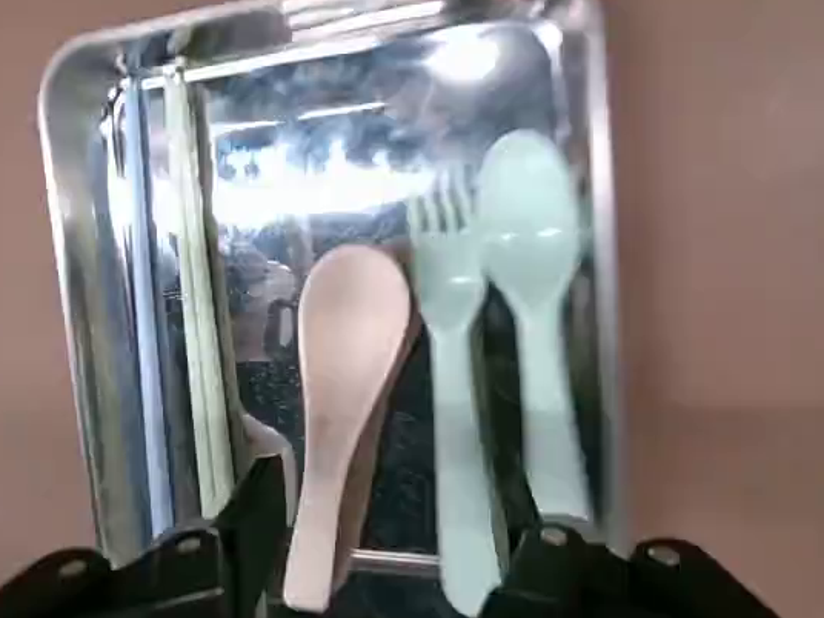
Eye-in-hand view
**In this image, how far are the gripper's fingertips from the pale green spoon near x=537, y=294? I need it in cm. A rough figure will do. Just the number.**
8

**What distance is the chopsticks near x=199, y=309 from the robot's fingertips? I need it in cm. A rough figure will do. Just the number.**
12

**Could you work out the full three-part move from my fingertips to the thin bluish stick near x=146, y=317? I need it in cm. A rough figure will do. Just the number. Count right and up and forward as positive.**
[-11, 2, 9]

**From the hand camera, give the cutlery box near x=598, y=294's vertical offset from the gripper centerline. I need it in cm. A rough figure will do. Just the number. Positive means up.**
4

**For the cutlery box near x=598, y=294, what's the left/right correction for the gripper? I need it in cm. A rough figure will do. Just the number. Positive means right.**
6

**In a straight line, how far is the cream-beige spoon near x=345, y=342 from the fingertips? I need it in cm. A rough figure will do. Just the number.**
5

**Do you know how far the fingertips are from the pale green fork near x=457, y=417? I need it in cm. A rough figure will do. Just the number.**
6

**Would the gripper still be short of the cutlery box near x=598, y=294 after advancing 2.2 centimeters in the direction it points?**
yes

